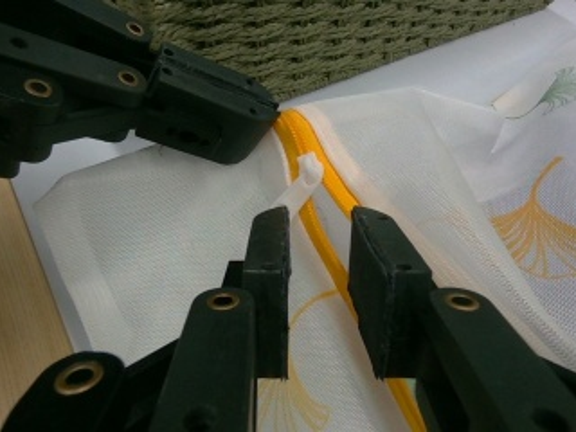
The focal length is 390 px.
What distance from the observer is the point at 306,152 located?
10.6 cm

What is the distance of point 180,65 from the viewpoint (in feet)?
0.348

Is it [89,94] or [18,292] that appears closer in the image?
[89,94]

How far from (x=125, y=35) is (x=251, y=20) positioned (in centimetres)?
9.9

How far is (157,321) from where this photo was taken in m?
0.116

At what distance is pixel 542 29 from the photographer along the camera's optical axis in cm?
32.8

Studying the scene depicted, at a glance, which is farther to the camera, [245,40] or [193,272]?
[245,40]

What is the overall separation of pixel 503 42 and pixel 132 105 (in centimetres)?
32.0

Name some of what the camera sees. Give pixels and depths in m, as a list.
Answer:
- orange zipper (335, 179): 0.106 m

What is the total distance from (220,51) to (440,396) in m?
0.174

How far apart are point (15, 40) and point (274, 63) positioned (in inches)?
5.75

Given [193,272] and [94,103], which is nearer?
[94,103]

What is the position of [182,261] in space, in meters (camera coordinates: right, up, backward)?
(-0.031, -0.014, -0.116)

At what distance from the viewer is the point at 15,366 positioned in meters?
0.160

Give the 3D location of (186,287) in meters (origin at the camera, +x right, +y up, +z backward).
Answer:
(-0.030, -0.021, -0.116)

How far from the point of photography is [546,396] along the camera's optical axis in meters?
0.048

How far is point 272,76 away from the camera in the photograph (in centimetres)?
21.8

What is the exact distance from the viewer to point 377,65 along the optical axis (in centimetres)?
26.7
